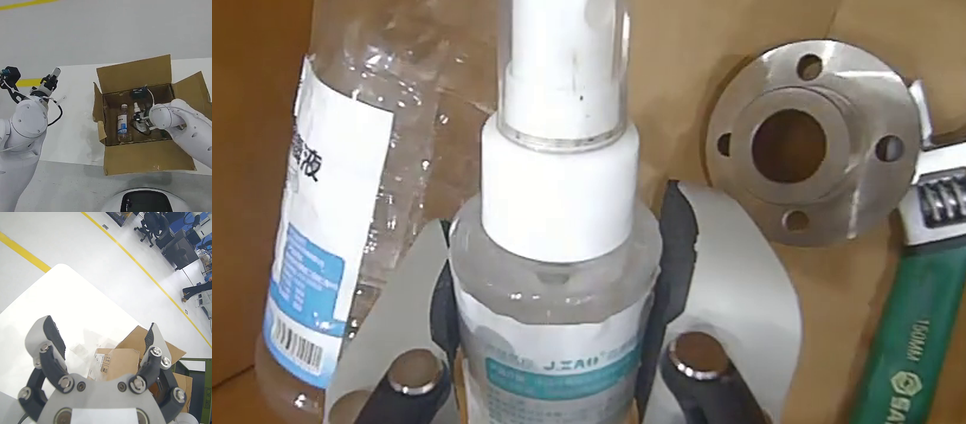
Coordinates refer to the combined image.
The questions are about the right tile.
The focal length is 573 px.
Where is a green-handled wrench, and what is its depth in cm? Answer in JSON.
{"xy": [921, 317], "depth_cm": 15.9}
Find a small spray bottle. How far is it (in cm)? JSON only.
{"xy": [551, 295], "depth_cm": 9.5}
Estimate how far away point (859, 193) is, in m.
0.158
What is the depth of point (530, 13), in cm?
7.7
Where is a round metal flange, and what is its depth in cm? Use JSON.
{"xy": [807, 142], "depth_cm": 16.3}
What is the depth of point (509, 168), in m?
0.090
